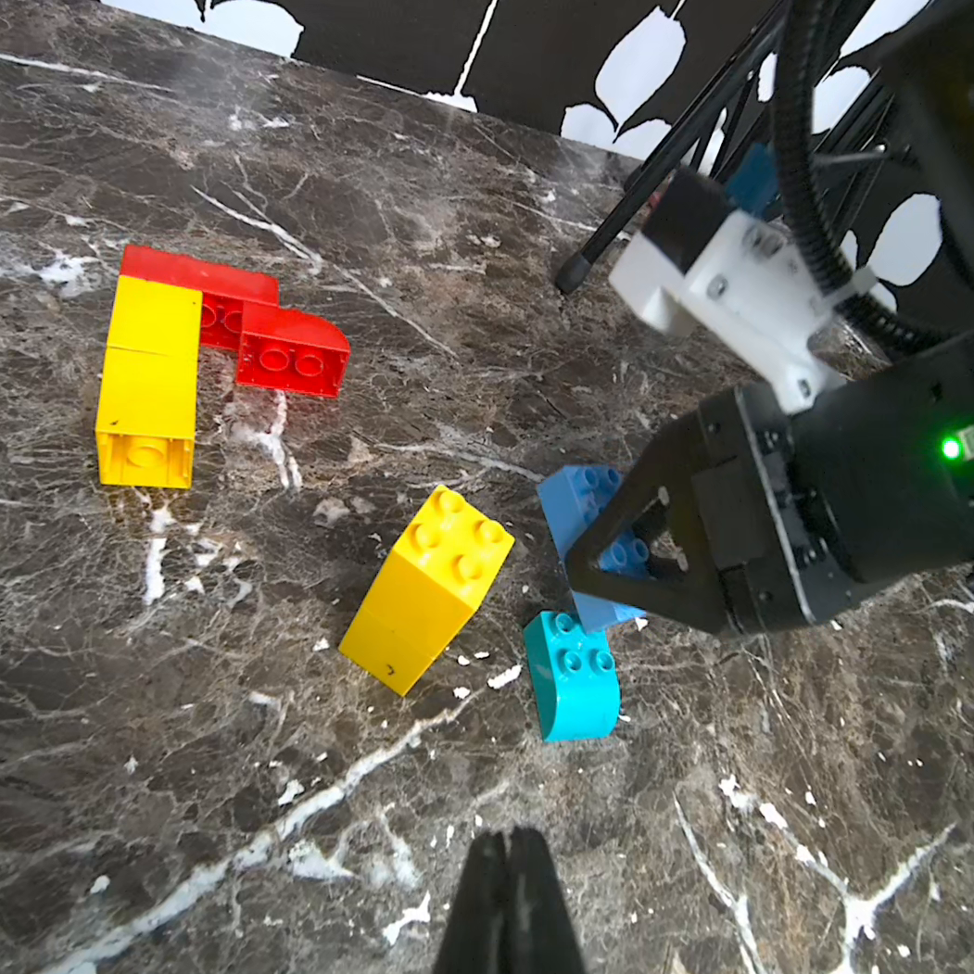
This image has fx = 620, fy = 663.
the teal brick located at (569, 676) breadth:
1.4 inches.
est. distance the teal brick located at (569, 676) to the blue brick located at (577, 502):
2.7 inches.
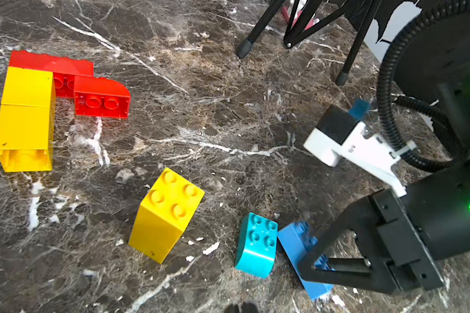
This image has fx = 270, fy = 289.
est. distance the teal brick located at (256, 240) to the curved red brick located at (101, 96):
7.6 inches.
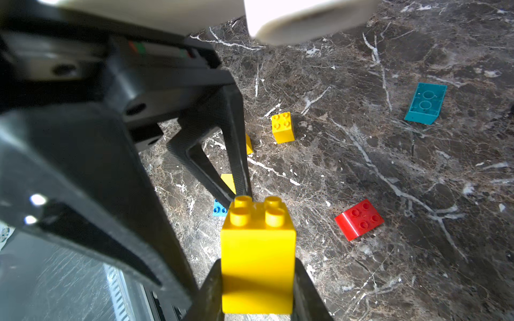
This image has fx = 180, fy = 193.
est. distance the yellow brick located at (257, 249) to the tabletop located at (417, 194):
10.5 inches.
